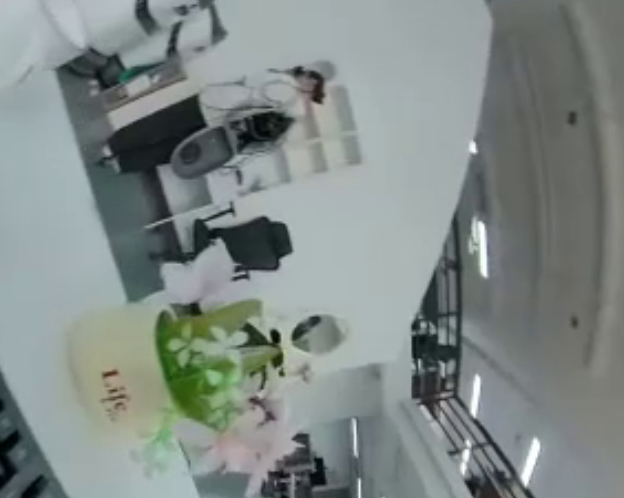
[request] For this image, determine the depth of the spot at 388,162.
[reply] About 3.14 metres.
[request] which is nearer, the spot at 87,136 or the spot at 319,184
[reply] The spot at 87,136.
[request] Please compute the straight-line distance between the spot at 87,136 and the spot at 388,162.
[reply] About 2.38 metres.
